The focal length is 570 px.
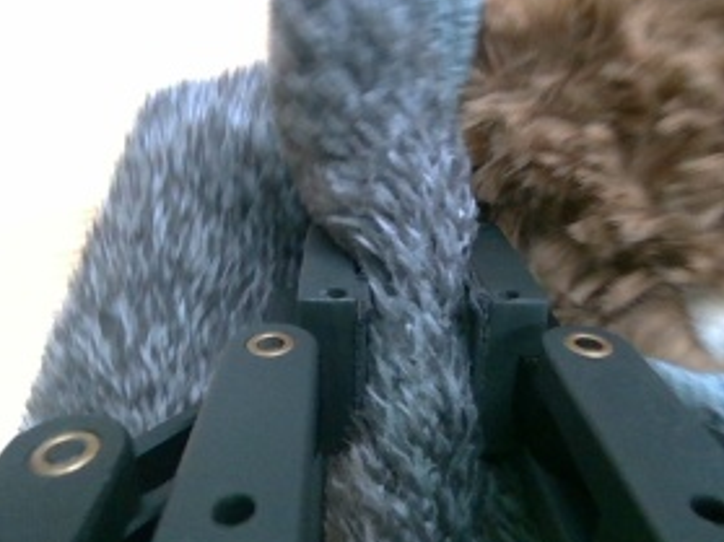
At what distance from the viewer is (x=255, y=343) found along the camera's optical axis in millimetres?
78

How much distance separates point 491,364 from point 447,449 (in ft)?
0.046

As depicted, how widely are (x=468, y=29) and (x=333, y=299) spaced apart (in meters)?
0.055

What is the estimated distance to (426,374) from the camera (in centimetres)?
8.5

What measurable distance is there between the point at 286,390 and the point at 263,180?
0.069 meters

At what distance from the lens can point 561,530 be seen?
66 mm

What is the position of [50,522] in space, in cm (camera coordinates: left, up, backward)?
(2.9, -2.3, -5.1)

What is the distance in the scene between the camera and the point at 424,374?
0.279 feet

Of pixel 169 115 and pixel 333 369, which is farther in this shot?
pixel 169 115

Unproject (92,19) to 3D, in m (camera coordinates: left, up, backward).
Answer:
(0.084, 0.079, -0.175)

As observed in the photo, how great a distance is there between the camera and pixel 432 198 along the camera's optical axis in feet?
0.308

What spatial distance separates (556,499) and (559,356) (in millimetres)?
18

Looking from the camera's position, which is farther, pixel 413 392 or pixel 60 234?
pixel 60 234

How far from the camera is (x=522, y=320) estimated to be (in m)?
0.082

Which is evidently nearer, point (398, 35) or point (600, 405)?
point (600, 405)

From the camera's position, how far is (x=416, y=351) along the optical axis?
0.283 feet

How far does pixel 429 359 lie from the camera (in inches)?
3.38

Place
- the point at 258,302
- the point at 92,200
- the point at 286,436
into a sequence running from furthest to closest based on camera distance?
the point at 92,200
the point at 258,302
the point at 286,436

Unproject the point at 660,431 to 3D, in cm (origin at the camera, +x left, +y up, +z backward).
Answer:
(-3.2, -1.7, -6.0)

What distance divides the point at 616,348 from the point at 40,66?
0.168 meters

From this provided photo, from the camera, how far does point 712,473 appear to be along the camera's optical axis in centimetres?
5.4

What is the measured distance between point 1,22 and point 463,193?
155mm

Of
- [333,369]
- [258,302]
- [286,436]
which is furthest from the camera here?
[258,302]
